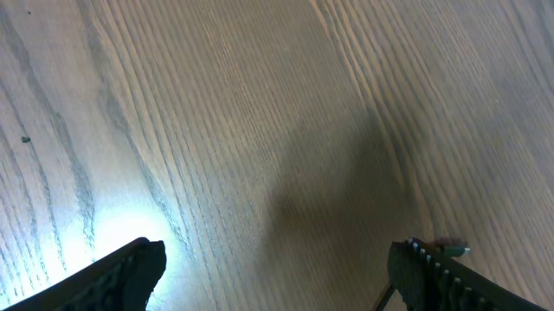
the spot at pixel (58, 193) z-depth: 209 mm
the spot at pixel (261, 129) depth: 239 mm
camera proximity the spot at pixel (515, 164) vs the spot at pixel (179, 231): The spot at pixel (179, 231)
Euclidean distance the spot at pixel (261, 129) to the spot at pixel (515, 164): 248 mm
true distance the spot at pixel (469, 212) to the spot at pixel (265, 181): 189 mm
